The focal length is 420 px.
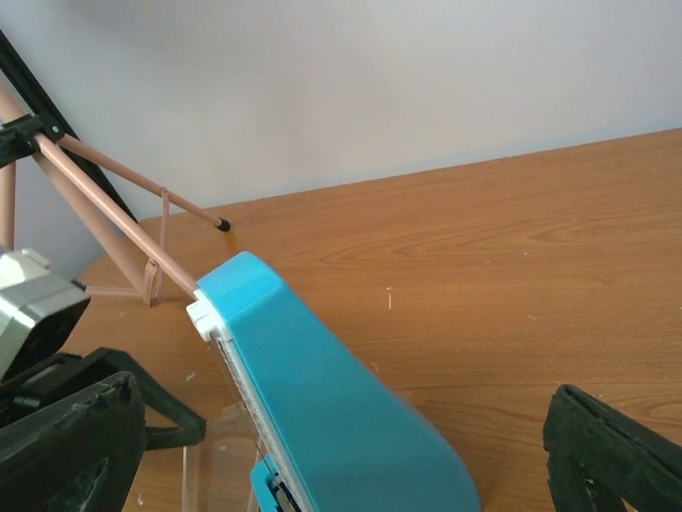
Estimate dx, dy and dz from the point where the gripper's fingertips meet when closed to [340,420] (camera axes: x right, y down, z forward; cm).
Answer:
(-0.2, 3.4, 6.9)

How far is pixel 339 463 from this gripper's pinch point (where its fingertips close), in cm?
9.0

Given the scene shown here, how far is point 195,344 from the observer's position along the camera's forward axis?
1.532ft

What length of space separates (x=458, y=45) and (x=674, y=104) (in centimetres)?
25.9

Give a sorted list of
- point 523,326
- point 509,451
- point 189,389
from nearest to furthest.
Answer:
point 509,451 < point 523,326 < point 189,389

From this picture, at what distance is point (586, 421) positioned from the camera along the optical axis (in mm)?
84

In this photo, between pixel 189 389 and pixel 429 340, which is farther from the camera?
pixel 189 389

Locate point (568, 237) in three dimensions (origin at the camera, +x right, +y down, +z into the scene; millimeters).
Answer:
(221, -16, 402)

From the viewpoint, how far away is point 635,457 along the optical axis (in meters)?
0.071

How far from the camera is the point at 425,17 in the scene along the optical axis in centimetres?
50.2

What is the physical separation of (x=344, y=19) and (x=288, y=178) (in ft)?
0.885

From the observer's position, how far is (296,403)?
0.154 metres

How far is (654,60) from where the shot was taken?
462mm

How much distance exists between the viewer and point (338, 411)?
0.538ft

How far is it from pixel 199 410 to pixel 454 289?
0.866 ft

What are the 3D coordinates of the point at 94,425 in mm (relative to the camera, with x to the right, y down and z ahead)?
(-43, 30, 72)

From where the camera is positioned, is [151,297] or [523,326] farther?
[151,297]

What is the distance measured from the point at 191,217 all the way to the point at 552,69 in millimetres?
632

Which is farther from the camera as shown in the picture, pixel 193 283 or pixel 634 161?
pixel 634 161

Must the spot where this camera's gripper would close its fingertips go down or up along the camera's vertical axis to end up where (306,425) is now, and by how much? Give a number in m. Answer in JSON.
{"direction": "down", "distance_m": 0.032}

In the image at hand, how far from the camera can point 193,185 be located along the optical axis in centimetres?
79.3

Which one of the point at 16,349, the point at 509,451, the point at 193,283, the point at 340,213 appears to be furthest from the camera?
the point at 340,213

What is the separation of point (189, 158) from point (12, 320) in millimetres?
615

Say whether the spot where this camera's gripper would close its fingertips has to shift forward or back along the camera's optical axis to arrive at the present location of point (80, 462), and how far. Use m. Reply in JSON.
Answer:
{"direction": "back", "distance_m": 0.027}

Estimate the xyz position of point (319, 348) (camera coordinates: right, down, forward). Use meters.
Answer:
(-0.008, 0.035, 0.155)

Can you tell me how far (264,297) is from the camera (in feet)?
0.473

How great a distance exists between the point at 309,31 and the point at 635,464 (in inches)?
23.32
